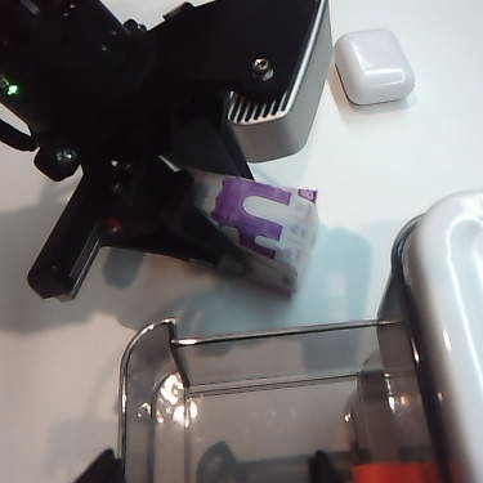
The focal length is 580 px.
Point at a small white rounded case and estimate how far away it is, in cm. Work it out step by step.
Position in the image: (375, 65)
Edge pixels: (337, 72), (409, 61)
Apparent span = √((409 - 337)² + (72 - 61)²) = 73 px
Actual span ≈ 4.5 cm
Depth = focal length × actual span / apparent span = 580 × 4.5 / 73 = 35.8 cm
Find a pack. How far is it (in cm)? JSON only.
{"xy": [269, 224], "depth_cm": 26.5}
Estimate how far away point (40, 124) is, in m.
0.21
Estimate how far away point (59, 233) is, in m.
0.22
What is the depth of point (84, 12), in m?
0.19
